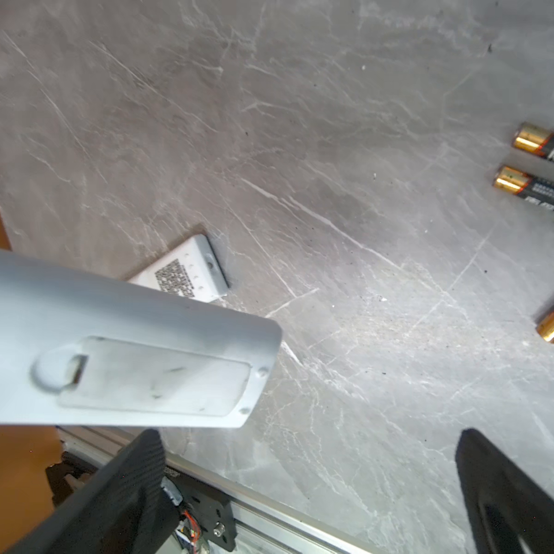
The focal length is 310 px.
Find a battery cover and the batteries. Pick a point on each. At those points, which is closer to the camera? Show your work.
Battery cover: at (155, 379), depth ≈ 11.0 cm
Batteries: at (550, 195), depth ≈ 13.4 cm
Compare the depths: 11.0 < 13.4
Answer: battery cover
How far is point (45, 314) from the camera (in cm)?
8.9
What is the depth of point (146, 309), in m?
0.106
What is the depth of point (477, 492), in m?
0.084
